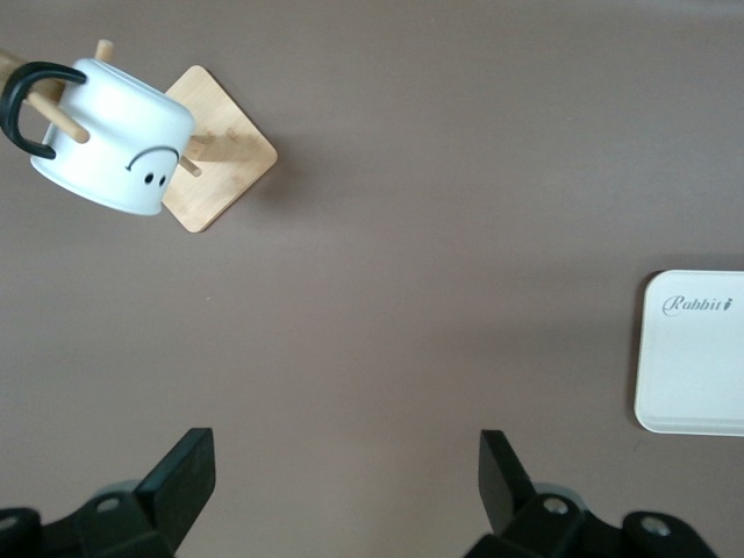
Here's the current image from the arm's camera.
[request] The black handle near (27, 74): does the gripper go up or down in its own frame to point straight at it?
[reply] Up
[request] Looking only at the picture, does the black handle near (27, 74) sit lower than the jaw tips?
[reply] No
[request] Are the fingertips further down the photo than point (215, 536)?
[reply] No
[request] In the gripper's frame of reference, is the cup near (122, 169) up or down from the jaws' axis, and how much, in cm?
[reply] Up by 13.1 centimeters
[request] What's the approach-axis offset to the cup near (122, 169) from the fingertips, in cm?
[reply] 17.1 centimeters
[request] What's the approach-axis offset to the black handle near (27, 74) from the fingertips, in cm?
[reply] 14.0 centimeters
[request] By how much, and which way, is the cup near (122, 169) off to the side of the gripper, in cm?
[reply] Left by 17.3 centimeters
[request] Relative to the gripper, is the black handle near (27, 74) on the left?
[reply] Yes
